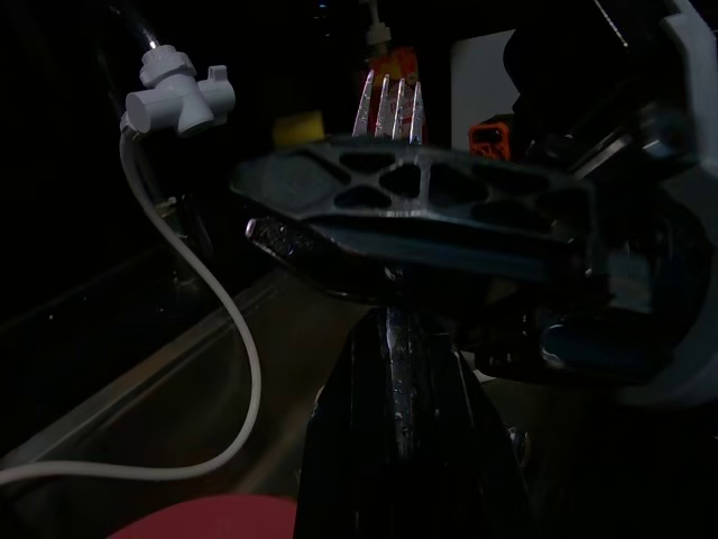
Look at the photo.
**Question:** So which is further, the spot at pixel (x=155, y=115) or the spot at pixel (x=88, y=423)? Format: JSON
**Answer:** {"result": "spot at pixel (x=88, y=423)"}

**Question:** Depth check: which is nearer the camera, the spot at pixel (x=371, y=247) or the spot at pixel (x=187, y=88)? Format: JSON
**Answer:** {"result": "spot at pixel (x=371, y=247)"}

**Question:** how much farther is the spot at pixel (x=43, y=521) compared to the spot at pixel (x=453, y=393)
Report lengths in mm. Format: JSON
**Answer:** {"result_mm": 266}

**Question:** Checking: how far is the spot at pixel (x=76, y=466) from my camera right now? Report lengths in mm. Format: JSON
**Answer:** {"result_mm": 355}

**Question:** How far apart are the spot at pixel (x=43, y=521) and the spot at pixel (x=187, y=88) in real space, point to point? Report lengths in mm. Format: JSON
**Answer:** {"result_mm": 342}

**Question:** I need the actual distance from the spot at pixel (x=453, y=393) to the spot at pixel (x=88, y=423), not the on-screen one. Report lengths in mm. Format: JSON
**Answer:** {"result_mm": 423}

**Question:** What is the distance between the spot at pixel (x=371, y=247) and the spot at pixel (x=76, y=466), measured point to point? Report lengths in mm. Format: JSON
**Answer:** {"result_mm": 395}

